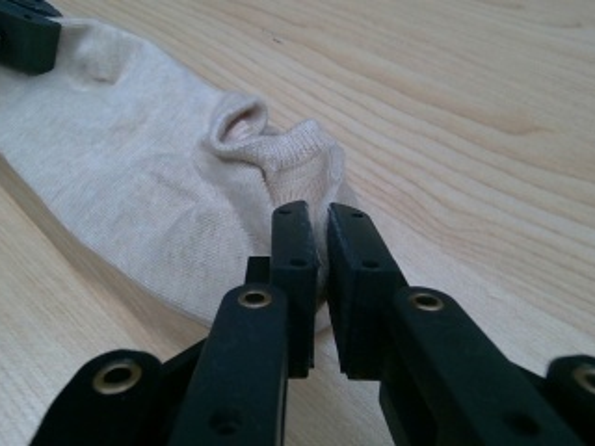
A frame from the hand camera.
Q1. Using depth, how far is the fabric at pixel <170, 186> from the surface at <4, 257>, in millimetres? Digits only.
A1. 72

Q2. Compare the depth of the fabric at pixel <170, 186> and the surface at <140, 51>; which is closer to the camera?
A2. fabric at pixel <170, 186>

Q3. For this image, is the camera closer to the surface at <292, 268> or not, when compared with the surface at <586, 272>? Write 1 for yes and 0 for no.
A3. 1

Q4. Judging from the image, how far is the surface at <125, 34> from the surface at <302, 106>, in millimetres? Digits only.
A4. 81

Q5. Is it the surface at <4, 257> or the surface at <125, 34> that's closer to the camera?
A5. surface at <4, 257>

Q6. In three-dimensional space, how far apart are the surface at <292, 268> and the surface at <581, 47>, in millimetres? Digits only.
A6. 226

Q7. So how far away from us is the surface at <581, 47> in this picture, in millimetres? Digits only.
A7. 214

